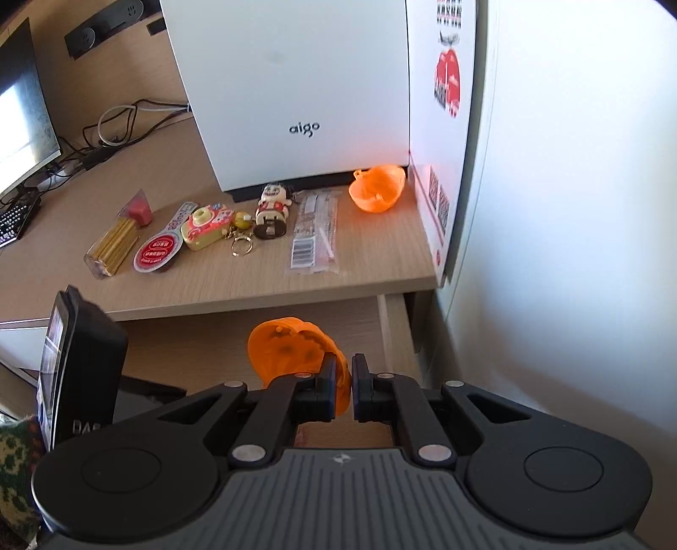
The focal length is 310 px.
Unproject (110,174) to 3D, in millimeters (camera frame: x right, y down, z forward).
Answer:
(-501, -243, 507)

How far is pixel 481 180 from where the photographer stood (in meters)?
0.16

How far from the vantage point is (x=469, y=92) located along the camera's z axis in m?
0.13

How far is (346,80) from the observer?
241 millimetres

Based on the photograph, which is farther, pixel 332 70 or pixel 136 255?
pixel 136 255

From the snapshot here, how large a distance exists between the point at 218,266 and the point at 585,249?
286 mm

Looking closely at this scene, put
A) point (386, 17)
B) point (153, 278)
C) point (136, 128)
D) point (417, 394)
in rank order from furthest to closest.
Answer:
1. point (136, 128)
2. point (153, 278)
3. point (386, 17)
4. point (417, 394)

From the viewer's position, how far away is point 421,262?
0.26m

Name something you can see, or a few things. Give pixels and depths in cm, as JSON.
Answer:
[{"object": "orange plastic half-shell", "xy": [378, 187], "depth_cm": 30.7}]

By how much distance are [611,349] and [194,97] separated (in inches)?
13.33

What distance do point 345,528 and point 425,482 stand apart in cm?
1.7

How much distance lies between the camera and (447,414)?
0.258 ft

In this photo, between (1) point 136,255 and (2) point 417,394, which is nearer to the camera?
(2) point 417,394

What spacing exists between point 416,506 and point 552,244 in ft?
0.37

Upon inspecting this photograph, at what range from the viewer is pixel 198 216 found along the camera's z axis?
311 millimetres

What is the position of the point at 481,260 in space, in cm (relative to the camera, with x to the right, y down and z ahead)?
(8.6, -1.7, 18.3)

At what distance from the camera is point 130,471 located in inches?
1.67

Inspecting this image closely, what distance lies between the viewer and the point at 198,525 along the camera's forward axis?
0.04 metres
